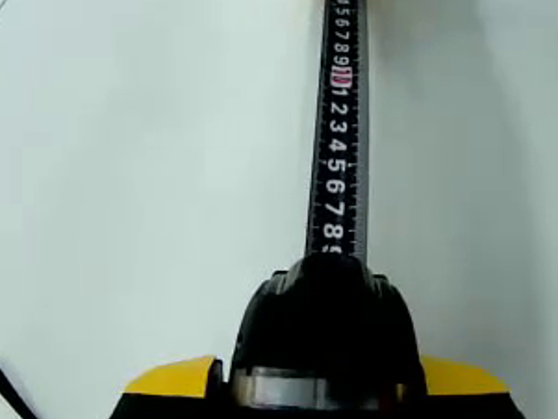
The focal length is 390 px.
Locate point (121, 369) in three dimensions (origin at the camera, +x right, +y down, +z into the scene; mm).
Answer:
(-70, 69, 151)

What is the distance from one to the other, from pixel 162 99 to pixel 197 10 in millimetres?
75

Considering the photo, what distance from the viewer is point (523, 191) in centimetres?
16.8

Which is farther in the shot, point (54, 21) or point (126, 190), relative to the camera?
point (54, 21)

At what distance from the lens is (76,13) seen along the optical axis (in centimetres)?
24.2

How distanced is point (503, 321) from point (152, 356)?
0.498ft

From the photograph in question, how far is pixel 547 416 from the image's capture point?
5.00 inches

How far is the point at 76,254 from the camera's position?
0.563 feet

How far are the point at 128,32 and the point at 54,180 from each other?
0.108m

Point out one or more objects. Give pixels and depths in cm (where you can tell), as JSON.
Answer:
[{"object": "black case", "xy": [317, 371], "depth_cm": 7.3}, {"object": "thin black strap", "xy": [21, 403]}]

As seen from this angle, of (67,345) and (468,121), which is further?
(468,121)

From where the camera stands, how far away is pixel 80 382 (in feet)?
0.488

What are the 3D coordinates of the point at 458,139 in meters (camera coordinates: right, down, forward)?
(0.091, -0.035, 0.181)

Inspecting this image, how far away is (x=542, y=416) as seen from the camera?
0.418 ft

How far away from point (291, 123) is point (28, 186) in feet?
0.497

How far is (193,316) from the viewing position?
158mm

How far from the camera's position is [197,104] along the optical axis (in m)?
0.198
